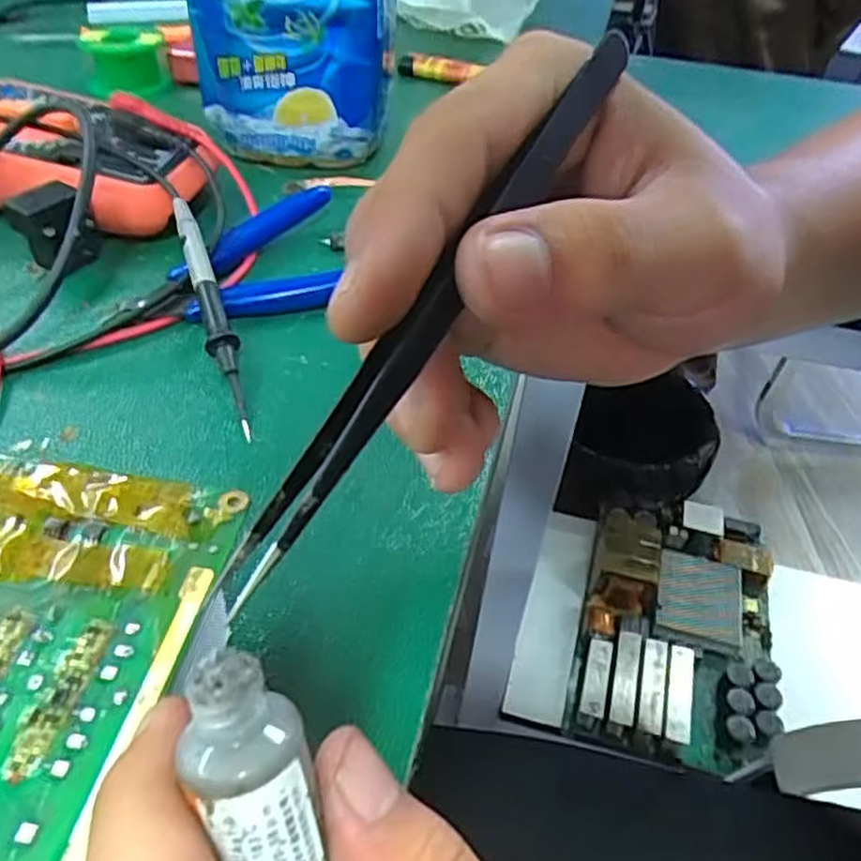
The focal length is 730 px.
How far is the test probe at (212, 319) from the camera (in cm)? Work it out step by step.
Edge pixels: (172, 206), (250, 428)
Physical size across the view ≈ 9.3 cm
Size in pixels = sqrt((250 - 172)^2 + (428 - 206)^2) = 235 px
Distance = focal length * physical size / size in pixels = 730 * 9.3 / 235 = 28.9 cm
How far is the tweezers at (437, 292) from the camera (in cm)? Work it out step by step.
Edge pixels: (626, 48), (230, 610)
Physical size across the view ≈ 11.8 cm
Size in pixels = sqrt((626 - 230)^2 + (610 - 48)^2) = 688 px
Distance = focal length * physical size / size in pixels = 730 * 11.8 / 688 = 12.5 cm
